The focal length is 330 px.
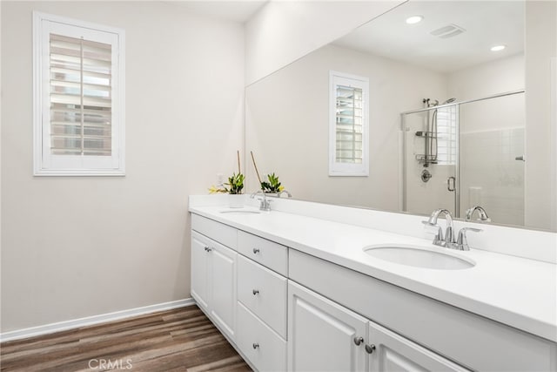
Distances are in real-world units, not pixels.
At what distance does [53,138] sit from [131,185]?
597 mm

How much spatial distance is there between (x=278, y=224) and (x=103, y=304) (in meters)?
1.61

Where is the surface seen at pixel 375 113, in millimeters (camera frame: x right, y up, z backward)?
(511, 380, -1722)

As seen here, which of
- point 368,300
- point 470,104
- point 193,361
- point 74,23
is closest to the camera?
point 368,300

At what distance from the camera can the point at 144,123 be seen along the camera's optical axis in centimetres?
257

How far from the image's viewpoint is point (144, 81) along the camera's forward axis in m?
2.58

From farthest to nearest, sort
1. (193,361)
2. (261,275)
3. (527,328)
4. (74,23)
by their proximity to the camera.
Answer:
1. (74,23)
2. (193,361)
3. (261,275)
4. (527,328)

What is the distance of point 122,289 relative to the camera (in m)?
2.54

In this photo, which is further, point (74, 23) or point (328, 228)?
point (74, 23)

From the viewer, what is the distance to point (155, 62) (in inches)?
103

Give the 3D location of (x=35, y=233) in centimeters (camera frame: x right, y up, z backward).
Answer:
(-168, -32, -225)

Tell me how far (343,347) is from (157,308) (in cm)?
201

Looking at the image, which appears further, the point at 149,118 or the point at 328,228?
the point at 149,118

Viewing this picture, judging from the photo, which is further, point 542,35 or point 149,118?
point 149,118

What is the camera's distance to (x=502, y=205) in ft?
3.89

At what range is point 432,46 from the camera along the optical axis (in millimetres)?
1455

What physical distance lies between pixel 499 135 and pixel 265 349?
136 cm

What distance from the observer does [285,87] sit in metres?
2.47

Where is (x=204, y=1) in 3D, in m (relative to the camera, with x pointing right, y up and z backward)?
(-0.59, 1.47, -2.61)

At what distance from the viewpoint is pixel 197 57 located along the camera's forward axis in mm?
2795

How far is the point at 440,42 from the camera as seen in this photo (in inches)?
55.6

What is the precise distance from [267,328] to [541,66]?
150 centimetres

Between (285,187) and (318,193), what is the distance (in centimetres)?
41
